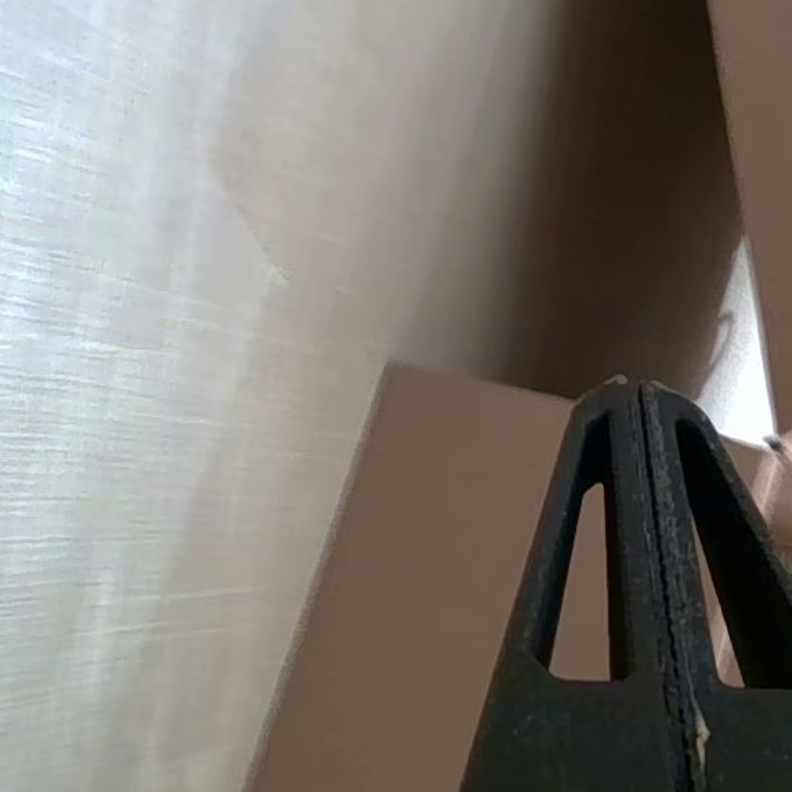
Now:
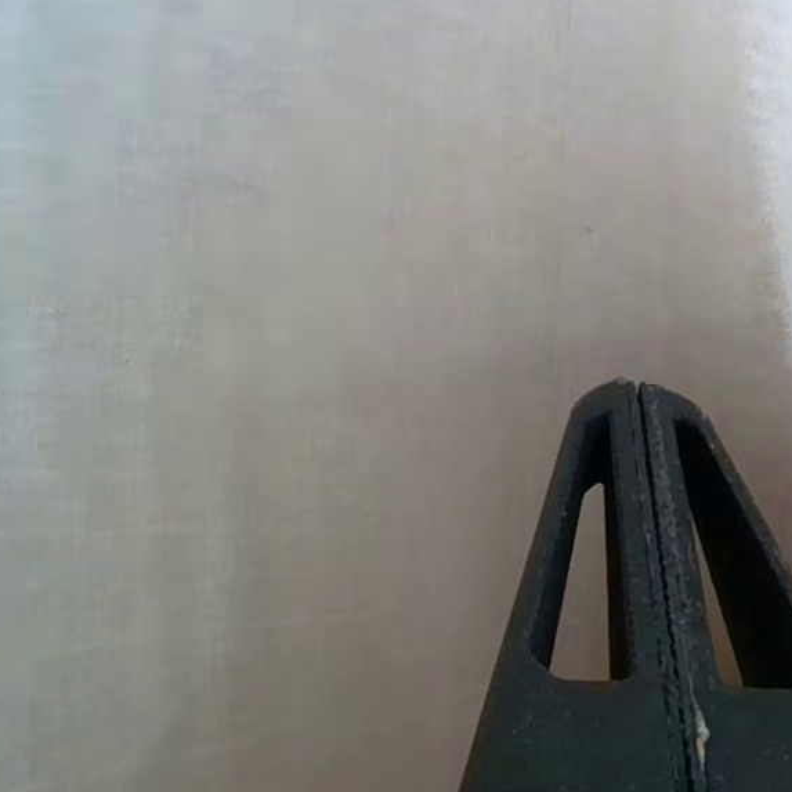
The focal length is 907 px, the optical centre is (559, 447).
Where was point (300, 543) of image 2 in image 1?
[280, 139]
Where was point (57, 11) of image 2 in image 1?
out of view
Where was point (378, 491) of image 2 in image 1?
[350, 123]
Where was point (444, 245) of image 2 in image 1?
out of view
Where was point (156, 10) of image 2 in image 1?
out of view
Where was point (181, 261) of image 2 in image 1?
out of view
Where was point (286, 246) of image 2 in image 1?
out of view
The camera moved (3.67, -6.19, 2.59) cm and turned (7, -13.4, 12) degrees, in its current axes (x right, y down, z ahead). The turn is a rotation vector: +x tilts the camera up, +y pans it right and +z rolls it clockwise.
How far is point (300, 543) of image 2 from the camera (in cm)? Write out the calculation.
Match in image 1: (280, 139)
Lens distortion: small
With the camera's turn undone = (280, 139) rotated by (-7, 13.4, -12) degrees = (462, 307)
Disparity in y = 307 - 543 = -236 px
Pixels from centre = 307 - 447 = -140 px
Depth = (focal length * move down - pixels from centre * move ahead) / disparity = (907 * (-6.19) - (-140) * 2.59) / (-236) = (-5614.33 - (-362.6)) / (-236) = -5251.73 / (-236) = 22.3 cm
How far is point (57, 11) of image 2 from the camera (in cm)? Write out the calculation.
Match in image 1: out of view, so can't triangulate
Depth: about 18.5 cm
